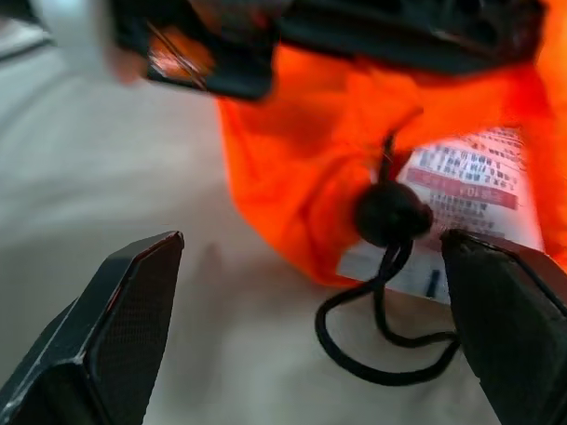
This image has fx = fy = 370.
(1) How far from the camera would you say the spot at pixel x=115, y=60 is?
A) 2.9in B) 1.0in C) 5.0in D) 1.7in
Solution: A)
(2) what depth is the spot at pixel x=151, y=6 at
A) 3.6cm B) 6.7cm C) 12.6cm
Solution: B)
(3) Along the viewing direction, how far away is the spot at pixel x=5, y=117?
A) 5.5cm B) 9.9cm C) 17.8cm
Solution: C)
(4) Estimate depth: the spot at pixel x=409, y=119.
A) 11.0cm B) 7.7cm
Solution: A)
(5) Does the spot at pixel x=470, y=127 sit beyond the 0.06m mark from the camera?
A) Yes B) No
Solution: A)
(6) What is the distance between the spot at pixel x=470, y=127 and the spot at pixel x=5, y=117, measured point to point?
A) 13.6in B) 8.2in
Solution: B)
